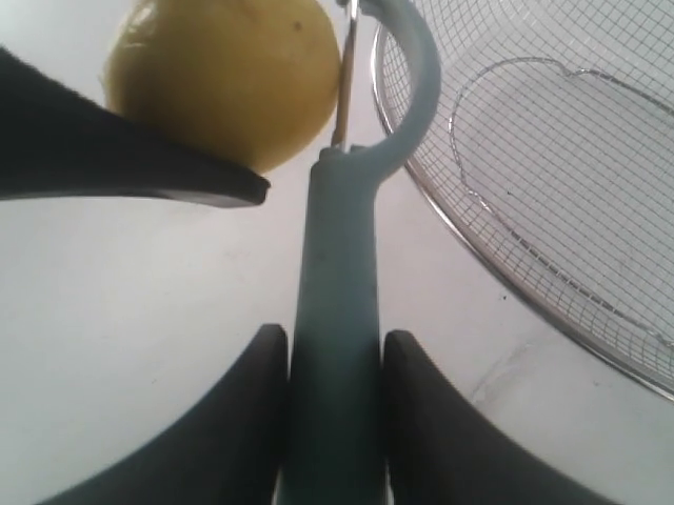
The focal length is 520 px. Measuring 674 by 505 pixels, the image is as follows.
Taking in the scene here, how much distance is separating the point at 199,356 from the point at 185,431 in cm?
21.0

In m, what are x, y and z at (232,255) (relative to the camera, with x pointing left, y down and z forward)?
(0.058, 0.014, 0.290)

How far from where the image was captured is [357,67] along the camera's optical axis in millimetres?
326

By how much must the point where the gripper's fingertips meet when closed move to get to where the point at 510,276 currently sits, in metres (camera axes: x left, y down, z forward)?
(-0.075, -0.012, 0.102)

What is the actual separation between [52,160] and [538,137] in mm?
284

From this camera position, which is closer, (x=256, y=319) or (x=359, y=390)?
(x=359, y=390)

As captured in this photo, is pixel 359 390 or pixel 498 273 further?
pixel 498 273

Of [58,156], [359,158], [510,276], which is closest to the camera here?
[58,156]

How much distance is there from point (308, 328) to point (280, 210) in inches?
7.66

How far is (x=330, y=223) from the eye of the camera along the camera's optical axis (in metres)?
0.118

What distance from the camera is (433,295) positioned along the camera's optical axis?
279 millimetres

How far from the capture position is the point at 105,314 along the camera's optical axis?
281 mm

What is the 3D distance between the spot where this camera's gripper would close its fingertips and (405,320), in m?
0.160

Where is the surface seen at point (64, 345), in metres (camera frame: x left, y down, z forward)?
(0.143, 0.061, 0.277)

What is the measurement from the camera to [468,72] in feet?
1.046

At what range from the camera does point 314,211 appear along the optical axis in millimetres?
121

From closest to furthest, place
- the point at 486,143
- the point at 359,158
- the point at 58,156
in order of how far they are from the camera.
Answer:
the point at 58,156, the point at 359,158, the point at 486,143

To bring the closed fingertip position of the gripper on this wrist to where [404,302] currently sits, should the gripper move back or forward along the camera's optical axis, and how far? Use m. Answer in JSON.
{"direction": "forward", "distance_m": 0.158}

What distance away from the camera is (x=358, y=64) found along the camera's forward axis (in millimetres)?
327

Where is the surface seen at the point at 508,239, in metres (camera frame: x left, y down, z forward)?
(-0.094, 0.005, 0.286)

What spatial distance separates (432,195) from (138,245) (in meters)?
0.167

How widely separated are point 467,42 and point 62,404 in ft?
1.000

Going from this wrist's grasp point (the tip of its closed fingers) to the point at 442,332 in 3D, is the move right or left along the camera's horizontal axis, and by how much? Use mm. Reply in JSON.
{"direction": "right", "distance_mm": 56}

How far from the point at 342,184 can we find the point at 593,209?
8.69 inches

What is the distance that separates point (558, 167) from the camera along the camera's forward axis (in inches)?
11.82

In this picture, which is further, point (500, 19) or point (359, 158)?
point (500, 19)

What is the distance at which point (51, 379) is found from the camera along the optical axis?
0.889 ft
